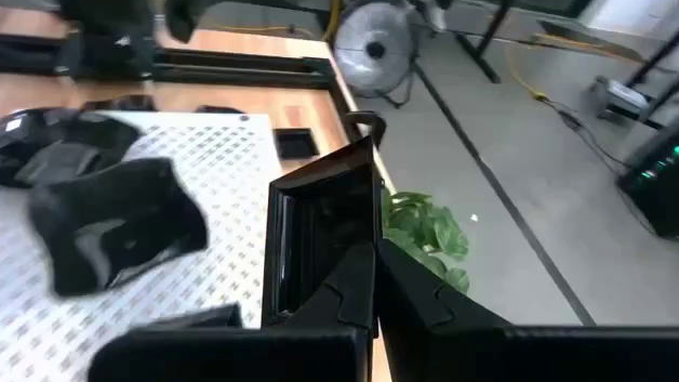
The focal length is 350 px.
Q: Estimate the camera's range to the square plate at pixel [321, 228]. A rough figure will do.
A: about 6 inches
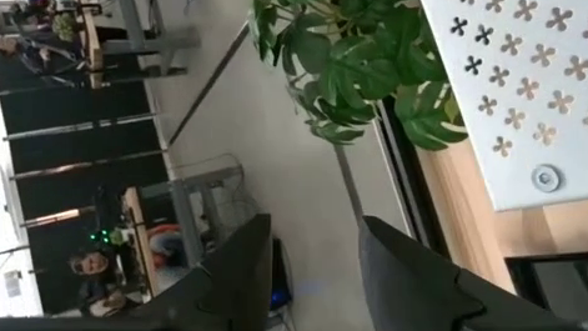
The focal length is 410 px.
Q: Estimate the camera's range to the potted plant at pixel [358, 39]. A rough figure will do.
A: about 11 inches
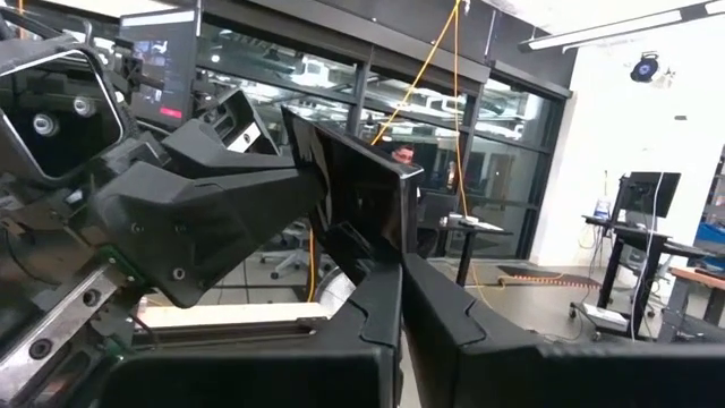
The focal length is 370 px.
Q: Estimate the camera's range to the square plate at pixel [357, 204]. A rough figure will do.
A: about 5 inches
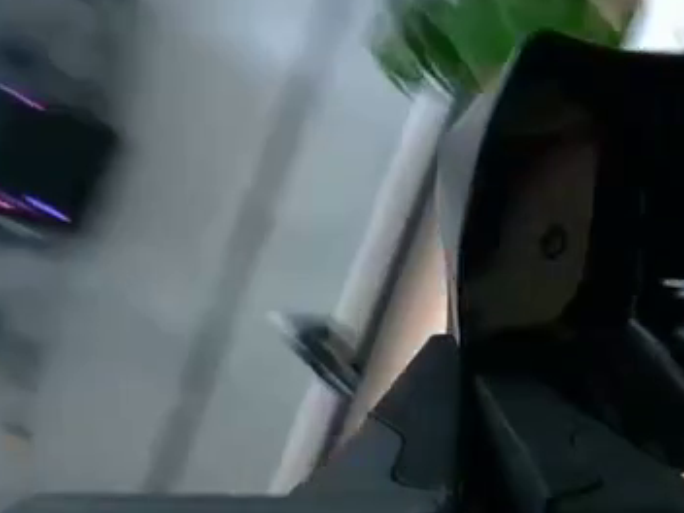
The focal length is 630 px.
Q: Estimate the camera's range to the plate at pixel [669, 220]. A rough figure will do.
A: about 5 inches
